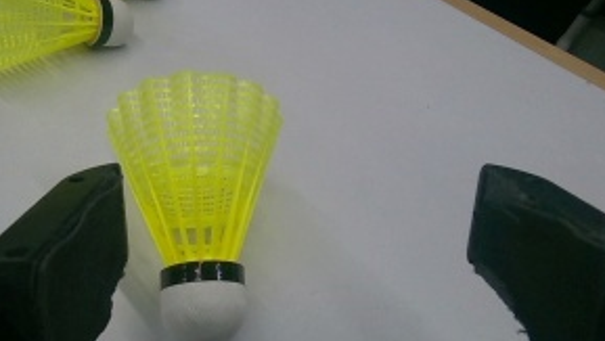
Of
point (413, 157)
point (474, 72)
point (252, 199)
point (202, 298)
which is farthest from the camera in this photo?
point (474, 72)

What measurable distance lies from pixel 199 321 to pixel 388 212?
109 mm

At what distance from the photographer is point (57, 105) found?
19.8 centimetres

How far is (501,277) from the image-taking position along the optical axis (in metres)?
0.090

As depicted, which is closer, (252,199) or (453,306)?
(252,199)

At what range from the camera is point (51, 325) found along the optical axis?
0.061 metres

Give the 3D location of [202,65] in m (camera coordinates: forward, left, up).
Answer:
(0.250, 0.057, 0.059)

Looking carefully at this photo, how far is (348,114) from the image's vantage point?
0.256 meters

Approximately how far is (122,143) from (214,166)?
0.033m

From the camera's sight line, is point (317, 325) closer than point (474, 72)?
Yes

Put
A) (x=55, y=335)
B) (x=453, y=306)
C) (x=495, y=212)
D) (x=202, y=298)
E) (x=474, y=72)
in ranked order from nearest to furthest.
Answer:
(x=55, y=335)
(x=495, y=212)
(x=202, y=298)
(x=453, y=306)
(x=474, y=72)

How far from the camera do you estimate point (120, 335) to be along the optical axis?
138 mm

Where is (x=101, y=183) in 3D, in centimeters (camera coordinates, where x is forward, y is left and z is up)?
(8.3, 3.8, -0.2)

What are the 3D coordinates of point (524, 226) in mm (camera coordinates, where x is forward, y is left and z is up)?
(84, -39, -10)

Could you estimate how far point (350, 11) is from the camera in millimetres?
353

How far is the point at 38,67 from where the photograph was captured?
21.2 cm

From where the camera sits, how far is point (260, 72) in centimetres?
26.2

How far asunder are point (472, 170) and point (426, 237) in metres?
0.064

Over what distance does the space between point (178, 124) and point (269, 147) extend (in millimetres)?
33

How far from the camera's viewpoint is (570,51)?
1539 mm

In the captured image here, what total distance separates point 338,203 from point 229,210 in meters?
0.073

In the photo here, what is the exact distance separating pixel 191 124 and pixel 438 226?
0.125m

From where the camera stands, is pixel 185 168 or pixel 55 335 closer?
pixel 55 335
